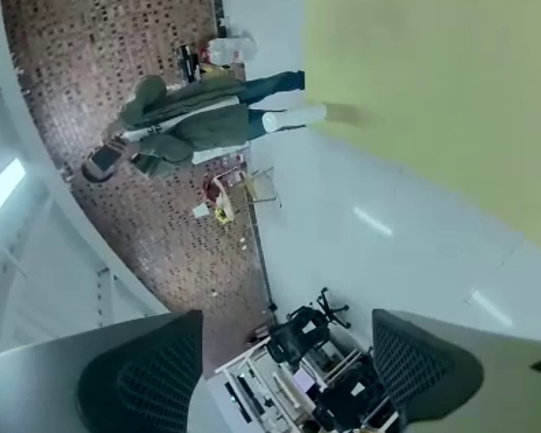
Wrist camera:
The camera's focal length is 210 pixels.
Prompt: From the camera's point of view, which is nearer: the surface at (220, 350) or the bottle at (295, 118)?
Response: The bottle at (295, 118).

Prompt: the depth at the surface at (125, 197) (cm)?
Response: 242.0 cm.

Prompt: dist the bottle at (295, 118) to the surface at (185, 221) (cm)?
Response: 293.2 cm.

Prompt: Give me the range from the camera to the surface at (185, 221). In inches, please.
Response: 121.4 in.

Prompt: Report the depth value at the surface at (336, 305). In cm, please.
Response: 248.7 cm.

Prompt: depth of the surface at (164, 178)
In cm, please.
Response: 259.5 cm.

